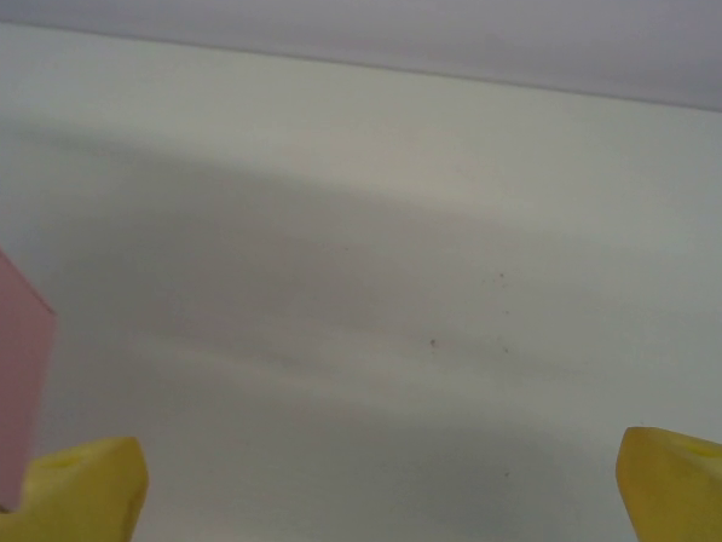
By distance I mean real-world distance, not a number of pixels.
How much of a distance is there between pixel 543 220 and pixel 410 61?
26.8cm

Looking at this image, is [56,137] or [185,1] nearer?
[56,137]

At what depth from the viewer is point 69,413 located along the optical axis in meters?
0.259

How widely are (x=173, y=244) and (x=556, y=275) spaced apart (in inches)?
10.59

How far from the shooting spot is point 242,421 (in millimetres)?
255

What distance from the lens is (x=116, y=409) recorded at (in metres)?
0.260

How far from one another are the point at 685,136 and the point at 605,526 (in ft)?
1.190

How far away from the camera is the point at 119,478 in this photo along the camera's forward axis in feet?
0.287

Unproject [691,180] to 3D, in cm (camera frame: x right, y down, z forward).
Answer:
(27.2, -7.4, 38.0)

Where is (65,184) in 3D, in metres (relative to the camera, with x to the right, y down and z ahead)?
(-0.239, -0.070, 0.384)

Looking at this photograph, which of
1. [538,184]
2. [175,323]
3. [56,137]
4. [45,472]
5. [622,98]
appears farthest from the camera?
[622,98]

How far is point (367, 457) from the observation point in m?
0.242

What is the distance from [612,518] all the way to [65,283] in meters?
0.350

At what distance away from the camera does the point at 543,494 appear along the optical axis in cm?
22.9

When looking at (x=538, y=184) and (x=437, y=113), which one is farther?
(x=437, y=113)

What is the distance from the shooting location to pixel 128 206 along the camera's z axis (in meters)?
0.366

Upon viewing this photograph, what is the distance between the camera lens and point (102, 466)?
0.272 feet

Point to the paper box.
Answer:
(9, 393)
